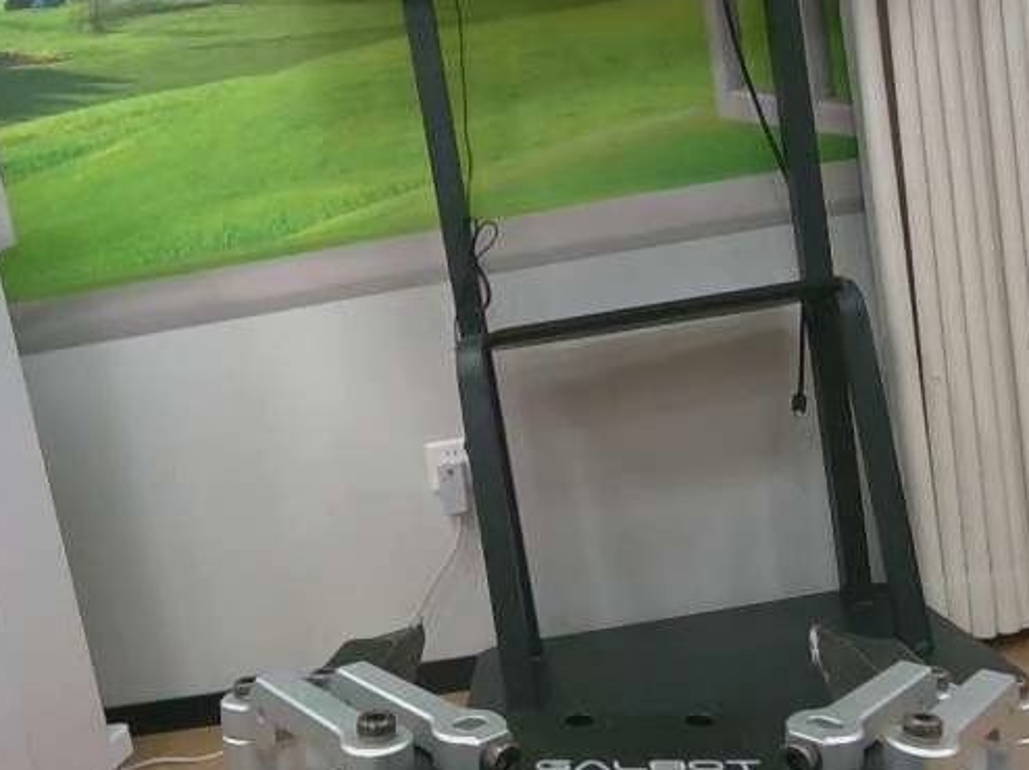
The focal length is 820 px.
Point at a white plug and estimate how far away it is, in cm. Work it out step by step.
Location: (448, 460)
Edge pixels: (444, 442), (455, 514)
Size in pixels = sqrt((455 - 444)**2 + (514 - 442)**2) = 73 px
True size ~ 12.2 cm
Depth = focal length * true size / size in pixels = 820 * 12.2 / 73 = 137.0 cm
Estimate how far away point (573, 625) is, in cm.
139.7
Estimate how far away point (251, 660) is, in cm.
140.9
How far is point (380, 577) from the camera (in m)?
1.397
